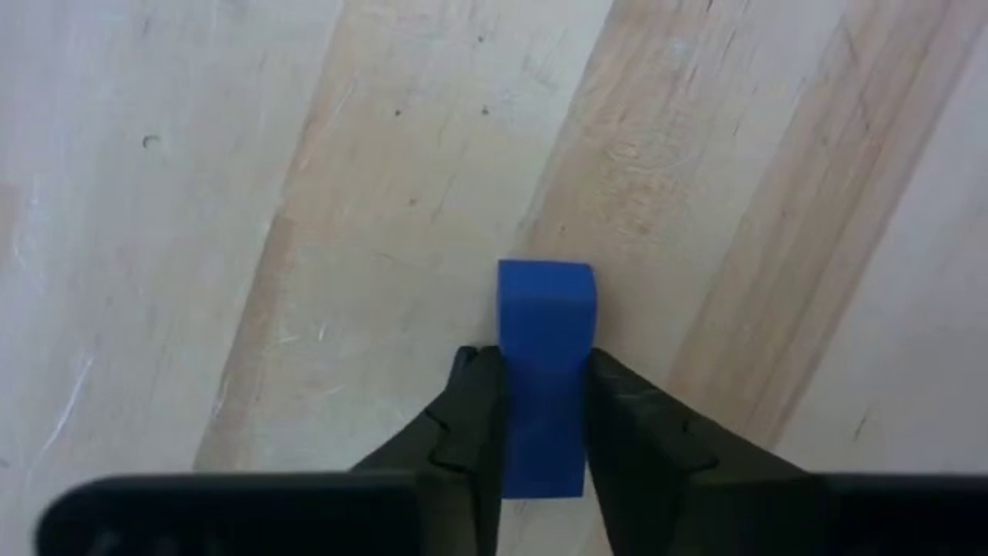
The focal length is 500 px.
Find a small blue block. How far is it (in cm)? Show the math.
Position in the image: (544, 309)
Edges: (547, 261), (547, 498)
Apparent span = 498 - 261 = 237 px
Real span ~ 4.9 cm
Distance = focal length * real span / apparent span = 500 * 4.9 / 237 = 10.3 cm
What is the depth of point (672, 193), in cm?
10.1
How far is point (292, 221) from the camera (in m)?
0.094
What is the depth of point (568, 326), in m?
0.097
